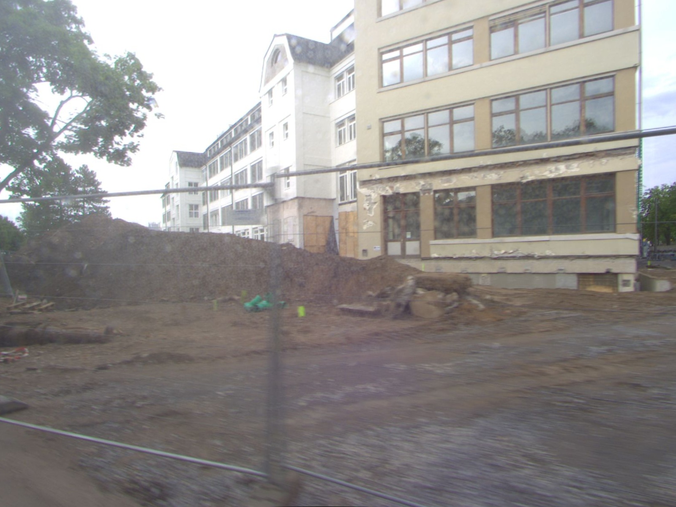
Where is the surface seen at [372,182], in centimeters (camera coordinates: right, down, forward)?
(199, -395, 2419)

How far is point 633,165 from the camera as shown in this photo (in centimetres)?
1821

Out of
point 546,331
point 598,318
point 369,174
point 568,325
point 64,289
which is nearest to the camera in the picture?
point 546,331

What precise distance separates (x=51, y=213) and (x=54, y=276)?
5866 centimetres

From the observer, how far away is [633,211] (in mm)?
18281

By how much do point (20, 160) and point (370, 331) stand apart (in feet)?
50.4

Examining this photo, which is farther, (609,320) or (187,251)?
(187,251)

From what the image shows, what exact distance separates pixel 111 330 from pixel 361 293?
698cm

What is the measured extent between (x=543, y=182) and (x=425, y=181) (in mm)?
5656

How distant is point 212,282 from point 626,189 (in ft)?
57.7

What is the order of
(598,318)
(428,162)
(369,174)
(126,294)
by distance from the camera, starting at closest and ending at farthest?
1. (428,162)
2. (598,318)
3. (126,294)
4. (369,174)

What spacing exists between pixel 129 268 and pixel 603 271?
1950 cm

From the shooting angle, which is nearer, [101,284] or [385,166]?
[385,166]

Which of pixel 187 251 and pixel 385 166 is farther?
pixel 187 251

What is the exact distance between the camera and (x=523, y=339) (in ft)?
24.8

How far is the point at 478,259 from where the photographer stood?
70.3 feet

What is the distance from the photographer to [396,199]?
26690mm

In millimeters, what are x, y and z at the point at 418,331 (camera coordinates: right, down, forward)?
(1551, 1453, 8066)

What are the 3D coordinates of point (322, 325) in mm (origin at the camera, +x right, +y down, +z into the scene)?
(-329, 1443, 8570)

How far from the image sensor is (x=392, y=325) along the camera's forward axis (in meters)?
8.36

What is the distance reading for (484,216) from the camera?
21.2 meters

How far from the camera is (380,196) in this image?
943 inches

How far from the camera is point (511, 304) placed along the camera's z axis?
1144 cm
